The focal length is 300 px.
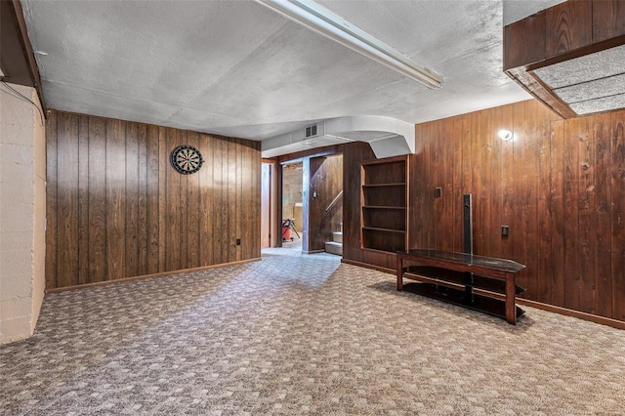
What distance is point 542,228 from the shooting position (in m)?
3.23

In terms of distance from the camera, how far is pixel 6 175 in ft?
8.05

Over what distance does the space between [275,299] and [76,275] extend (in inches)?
105

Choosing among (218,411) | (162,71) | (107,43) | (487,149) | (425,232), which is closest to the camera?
(218,411)

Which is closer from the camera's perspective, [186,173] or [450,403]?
[450,403]

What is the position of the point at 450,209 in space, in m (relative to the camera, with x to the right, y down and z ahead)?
(1.84, 0.02, 4.00)

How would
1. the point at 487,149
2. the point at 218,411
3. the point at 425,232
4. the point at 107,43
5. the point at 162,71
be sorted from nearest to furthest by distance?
the point at 218,411
the point at 107,43
the point at 162,71
the point at 487,149
the point at 425,232

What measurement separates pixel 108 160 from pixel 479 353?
15.7ft

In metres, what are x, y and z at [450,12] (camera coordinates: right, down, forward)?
(0.82, -1.16, 1.79)

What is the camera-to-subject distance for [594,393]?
1.81 meters

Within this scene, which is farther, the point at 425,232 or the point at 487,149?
the point at 425,232

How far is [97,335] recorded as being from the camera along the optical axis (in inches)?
100

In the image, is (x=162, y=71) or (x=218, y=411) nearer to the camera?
(x=218, y=411)

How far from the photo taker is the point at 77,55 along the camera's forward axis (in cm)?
234

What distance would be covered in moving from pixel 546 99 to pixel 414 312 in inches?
86.5

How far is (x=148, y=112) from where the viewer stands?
387 cm

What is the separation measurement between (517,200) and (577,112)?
3.46 feet

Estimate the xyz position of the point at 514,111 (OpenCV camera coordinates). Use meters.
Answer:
(2.30, -1.10, 3.42)

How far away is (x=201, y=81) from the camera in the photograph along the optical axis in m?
2.85

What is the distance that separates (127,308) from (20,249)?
110cm

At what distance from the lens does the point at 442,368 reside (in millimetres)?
2059

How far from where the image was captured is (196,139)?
16.2ft

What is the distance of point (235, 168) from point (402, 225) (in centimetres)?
307
